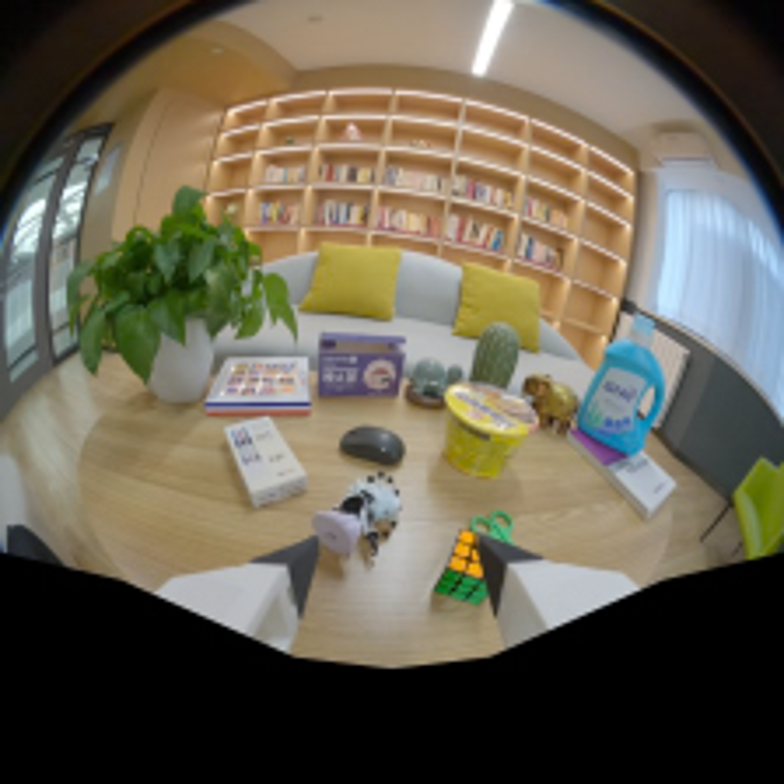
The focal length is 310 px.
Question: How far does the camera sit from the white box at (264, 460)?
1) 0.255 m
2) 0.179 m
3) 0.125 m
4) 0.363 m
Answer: 4) 0.363 m

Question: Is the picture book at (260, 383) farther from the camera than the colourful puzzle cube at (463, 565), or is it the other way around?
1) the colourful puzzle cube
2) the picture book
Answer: 2) the picture book

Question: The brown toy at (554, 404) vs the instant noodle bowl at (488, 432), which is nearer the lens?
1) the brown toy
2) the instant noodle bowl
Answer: 2) the instant noodle bowl

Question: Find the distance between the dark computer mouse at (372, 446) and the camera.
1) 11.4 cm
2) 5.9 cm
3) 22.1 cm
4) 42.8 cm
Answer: 4) 42.8 cm

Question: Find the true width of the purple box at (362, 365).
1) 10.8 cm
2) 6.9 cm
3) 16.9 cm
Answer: 1) 10.8 cm

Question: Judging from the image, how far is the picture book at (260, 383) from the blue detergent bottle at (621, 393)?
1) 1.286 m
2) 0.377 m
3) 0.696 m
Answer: 3) 0.696 m

